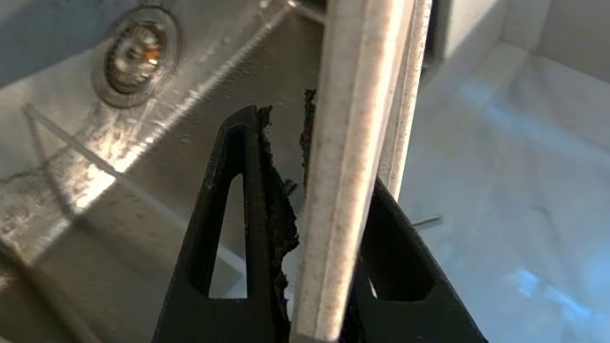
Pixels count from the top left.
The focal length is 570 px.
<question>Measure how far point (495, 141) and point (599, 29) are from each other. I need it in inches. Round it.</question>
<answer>Approx. 7 inches.</answer>
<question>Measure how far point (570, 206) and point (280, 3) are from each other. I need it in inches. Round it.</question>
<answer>Approx. 16 inches.</answer>
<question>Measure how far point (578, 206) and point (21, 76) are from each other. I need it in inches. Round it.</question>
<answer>Approx. 24 inches.</answer>
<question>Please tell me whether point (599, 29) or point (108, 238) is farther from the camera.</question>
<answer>Point (599, 29).</answer>
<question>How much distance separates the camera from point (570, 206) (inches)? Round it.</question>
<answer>Approx. 27 inches.</answer>
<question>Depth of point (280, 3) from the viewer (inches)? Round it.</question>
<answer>Approx. 29 inches.</answer>
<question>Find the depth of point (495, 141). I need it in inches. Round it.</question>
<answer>Approx. 29 inches.</answer>
